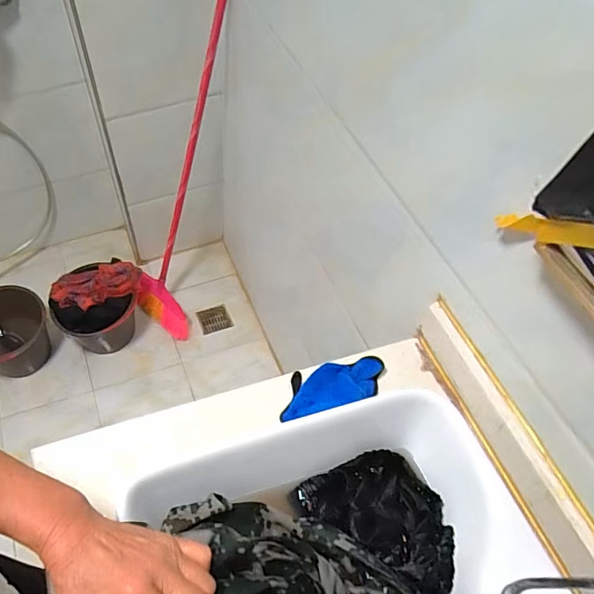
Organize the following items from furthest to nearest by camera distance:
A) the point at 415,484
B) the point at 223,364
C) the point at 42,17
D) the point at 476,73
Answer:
the point at 223,364
the point at 42,17
the point at 476,73
the point at 415,484

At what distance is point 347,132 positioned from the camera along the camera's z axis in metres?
0.837

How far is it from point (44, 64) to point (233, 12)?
0.565 m

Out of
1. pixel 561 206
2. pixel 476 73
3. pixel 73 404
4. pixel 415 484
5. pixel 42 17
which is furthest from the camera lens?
pixel 73 404

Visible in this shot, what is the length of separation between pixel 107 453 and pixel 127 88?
1.096 meters

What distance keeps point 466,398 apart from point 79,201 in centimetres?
153.5

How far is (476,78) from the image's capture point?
1.879 feet

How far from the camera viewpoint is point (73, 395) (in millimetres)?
1380

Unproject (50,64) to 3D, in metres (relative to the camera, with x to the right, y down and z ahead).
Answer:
(-0.689, -0.627, 1.312)

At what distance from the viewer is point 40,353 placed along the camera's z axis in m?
1.415

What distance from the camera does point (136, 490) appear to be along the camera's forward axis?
425 mm

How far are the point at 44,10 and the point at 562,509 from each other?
1.463 metres

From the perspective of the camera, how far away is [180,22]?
49.64 inches

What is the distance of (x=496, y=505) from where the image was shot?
1.610 ft

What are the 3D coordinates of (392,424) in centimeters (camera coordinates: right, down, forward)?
(9.7, 14.2, 51.7)

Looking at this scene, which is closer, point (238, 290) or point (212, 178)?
point (212, 178)

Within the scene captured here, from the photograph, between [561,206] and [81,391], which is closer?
[561,206]

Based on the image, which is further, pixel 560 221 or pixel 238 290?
pixel 238 290

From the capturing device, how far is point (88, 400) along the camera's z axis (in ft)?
4.538

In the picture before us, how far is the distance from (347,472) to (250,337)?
43.55 inches

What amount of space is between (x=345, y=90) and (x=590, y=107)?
469 millimetres

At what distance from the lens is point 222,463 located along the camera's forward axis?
46.1 centimetres

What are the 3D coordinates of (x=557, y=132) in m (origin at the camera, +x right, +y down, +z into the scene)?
(0.222, -0.137, 0.497)
